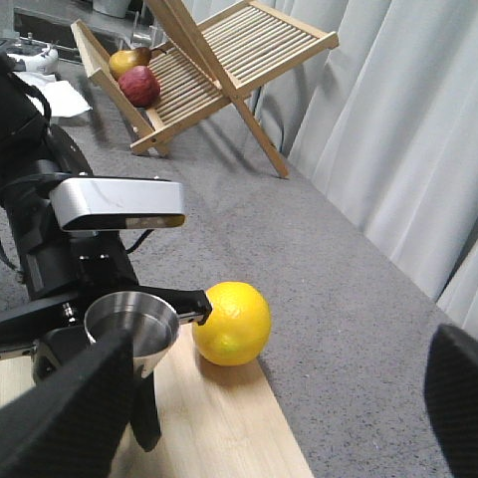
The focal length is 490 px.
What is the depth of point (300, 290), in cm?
59.5
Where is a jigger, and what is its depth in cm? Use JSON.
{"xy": [139, 313], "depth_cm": 26.7}
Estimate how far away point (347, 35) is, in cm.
87.1
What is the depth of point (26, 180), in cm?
32.4
